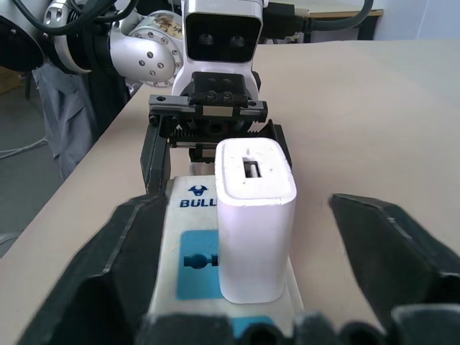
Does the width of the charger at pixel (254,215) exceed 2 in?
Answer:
no
